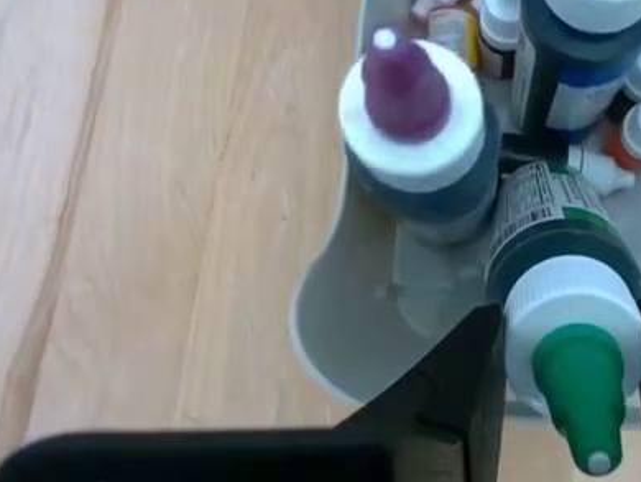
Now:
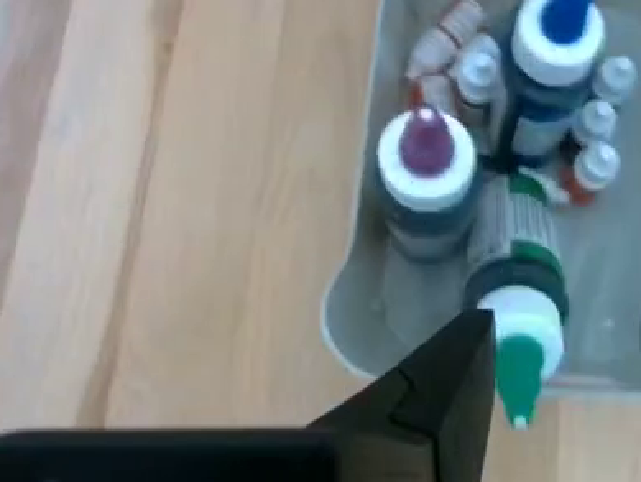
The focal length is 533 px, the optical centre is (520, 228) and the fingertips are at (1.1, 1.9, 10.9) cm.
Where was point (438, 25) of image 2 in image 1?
out of view
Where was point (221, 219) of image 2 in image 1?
[179, 165]
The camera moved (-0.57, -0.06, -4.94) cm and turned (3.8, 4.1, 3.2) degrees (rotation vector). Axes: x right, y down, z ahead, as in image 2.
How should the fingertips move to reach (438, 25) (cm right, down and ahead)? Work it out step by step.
Match in image 1: out of view, so can't triangulate
Depth by eye ≈ 24.7 cm
Right of the camera = (x - centre x) × depth / focal length = (438 - 520) × 24.7 / 533 = -3.8 cm
Down from the camera = (y - centre y) × depth / focal length = (25 - 228) × 24.7 / 533 = -9.4 cm
From the fingertips = (right, down, depth) - fingertips = (-3.8, -9.4, 24.7) - (1.1, 1.9, 10.9) = (-4.9, -11.3, 13.8) cm
Between the fingers? no
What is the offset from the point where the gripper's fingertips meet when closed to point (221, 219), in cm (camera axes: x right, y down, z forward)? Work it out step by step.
Match in image 1: (179, 165)
Lens distortion: small
Without the rotation = (179, 165) rotated by (-3.8, -4.1, -3.2) degrees = (122, 219)
Disparity in x = 122 - 221 = -99 px
Pixels from centre = 122 - 520 = -398 px
Depth = (focal length × move right - pixels from centre × move ahead) / disparity = (533 × (-0.57) - (-398) × (-4.94)) / (-99) = (-303.81 - 1966.12) / (-99) = -2269.93 / (-99) = 22.9 cm
Right of the camera ≈ -13.0 cm
Down from the camera ≈ -0.4 cm
From the fingertips = (right, down, depth) - fingertips = (-13.0, -0.4, 22.9) - (1.1, 1.9, 10.9) = (-14.1, -2.3, 12.0) cm
Between the fingers? no
